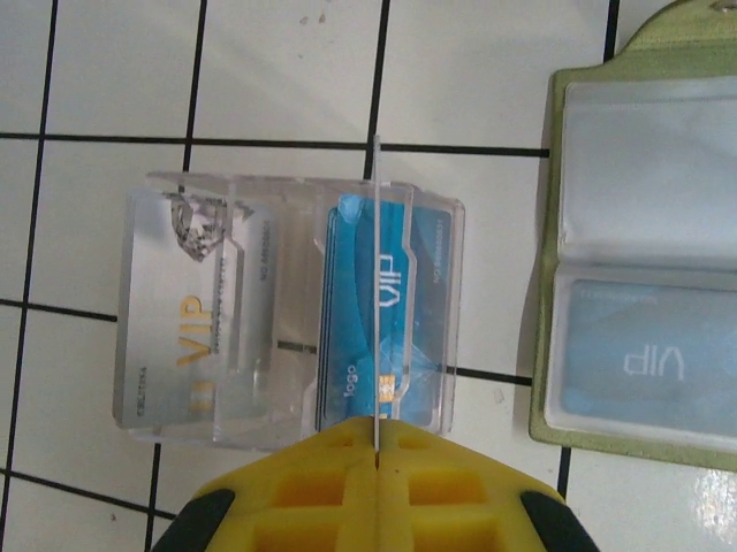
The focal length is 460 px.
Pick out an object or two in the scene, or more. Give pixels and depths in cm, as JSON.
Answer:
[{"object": "card holder", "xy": [639, 253], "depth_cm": 17.7}]

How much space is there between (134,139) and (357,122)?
127 millimetres

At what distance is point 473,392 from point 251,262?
111 mm

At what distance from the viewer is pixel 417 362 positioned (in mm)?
186

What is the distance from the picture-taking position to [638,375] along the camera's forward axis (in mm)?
176

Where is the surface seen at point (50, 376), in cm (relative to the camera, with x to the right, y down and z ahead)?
(-18.2, 5.6, 25.9)

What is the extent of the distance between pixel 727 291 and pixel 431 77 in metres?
0.15

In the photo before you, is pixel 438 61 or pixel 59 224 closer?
pixel 438 61

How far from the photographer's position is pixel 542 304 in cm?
19.1

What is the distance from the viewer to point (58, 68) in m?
0.26

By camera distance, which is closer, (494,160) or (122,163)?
(494,160)

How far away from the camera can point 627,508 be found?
0.19 meters

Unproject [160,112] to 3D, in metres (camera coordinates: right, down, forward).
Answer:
(-0.111, -0.090, 0.244)

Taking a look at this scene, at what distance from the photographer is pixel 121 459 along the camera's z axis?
246 millimetres

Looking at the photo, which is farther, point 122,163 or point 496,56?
point 122,163

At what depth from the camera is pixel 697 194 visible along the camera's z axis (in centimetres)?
17.4

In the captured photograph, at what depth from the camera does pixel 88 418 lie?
252mm

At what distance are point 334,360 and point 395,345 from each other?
0.03 metres
